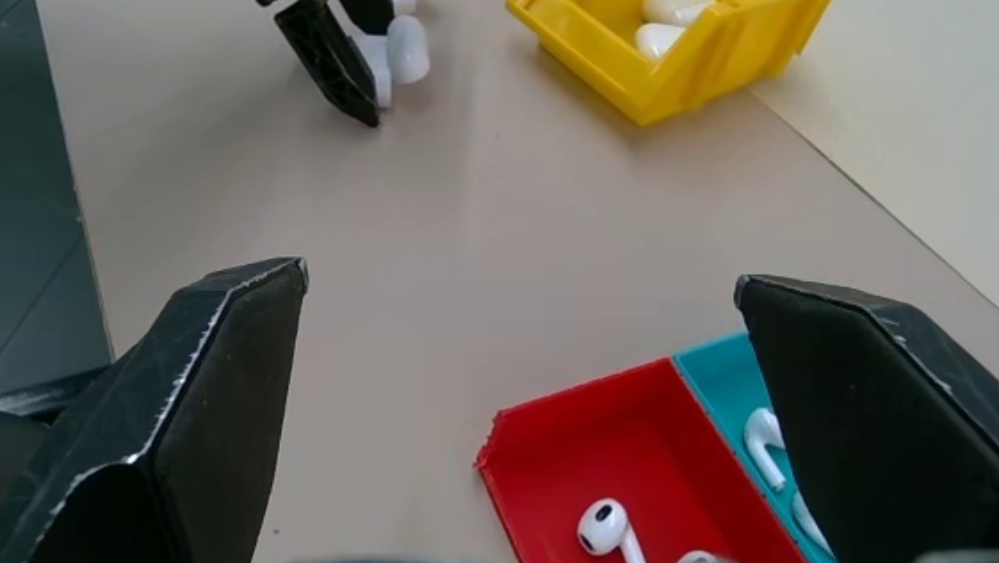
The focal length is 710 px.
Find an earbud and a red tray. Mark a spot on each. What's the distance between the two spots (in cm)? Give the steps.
Earbud: at (602, 530), depth ≈ 22.6 cm
Red tray: at (631, 437), depth ≈ 25.7 cm
Gap in the image plane ≈ 2.7 cm
Depth gap = 25.7 - 22.6 = 3.1 cm
Total distance = √(gap in the image plane² + depth gap²) = √(2.7² + 3.1²) = 4.1 cm
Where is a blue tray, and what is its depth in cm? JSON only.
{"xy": [722, 371], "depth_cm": 27.4}
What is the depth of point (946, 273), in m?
0.349
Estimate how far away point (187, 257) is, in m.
0.282
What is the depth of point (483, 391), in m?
0.263
